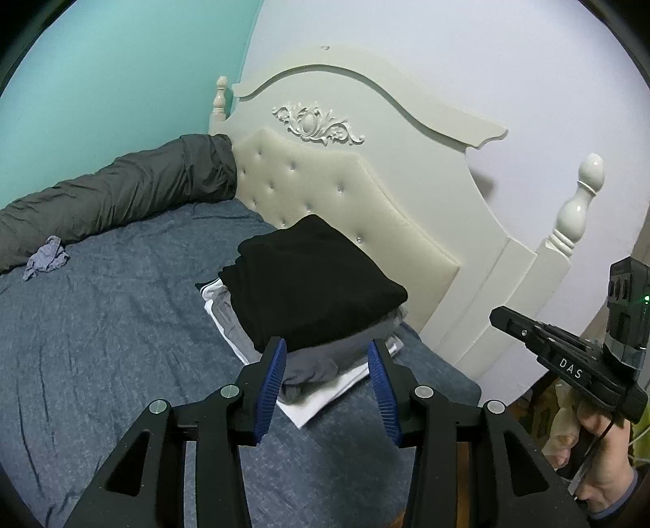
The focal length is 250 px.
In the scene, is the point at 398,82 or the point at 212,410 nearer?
the point at 212,410

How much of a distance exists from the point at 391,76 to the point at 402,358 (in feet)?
2.092

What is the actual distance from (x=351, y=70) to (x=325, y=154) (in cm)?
24.9

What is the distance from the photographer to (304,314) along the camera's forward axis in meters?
0.289

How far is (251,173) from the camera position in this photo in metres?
0.851

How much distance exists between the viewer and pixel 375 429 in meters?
0.387

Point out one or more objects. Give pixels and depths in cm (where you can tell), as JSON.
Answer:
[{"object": "dark grey rolled duvet", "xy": [122, 195], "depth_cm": 65.4}, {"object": "blue bedsheet", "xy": [101, 325]}, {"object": "black garment", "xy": [312, 280], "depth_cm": 32.3}, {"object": "cream tufted headboard", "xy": [365, 195], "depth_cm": 57.5}, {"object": "small crumpled lilac cloth", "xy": [46, 258]}]

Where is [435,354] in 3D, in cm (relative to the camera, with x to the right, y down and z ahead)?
(27.2, 20.0, 54.0)

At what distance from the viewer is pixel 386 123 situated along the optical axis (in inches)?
18.70

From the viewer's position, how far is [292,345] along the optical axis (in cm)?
28.5

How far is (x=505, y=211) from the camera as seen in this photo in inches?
17.28

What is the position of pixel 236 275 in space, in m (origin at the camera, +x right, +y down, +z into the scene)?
(-0.144, 0.004, 0.384)

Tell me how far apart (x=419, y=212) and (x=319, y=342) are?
37.2 centimetres

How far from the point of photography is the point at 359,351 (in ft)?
1.164

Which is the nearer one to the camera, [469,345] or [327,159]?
[469,345]

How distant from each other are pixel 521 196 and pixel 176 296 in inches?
34.22

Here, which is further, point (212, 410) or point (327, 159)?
point (327, 159)

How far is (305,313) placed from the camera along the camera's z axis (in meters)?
0.291
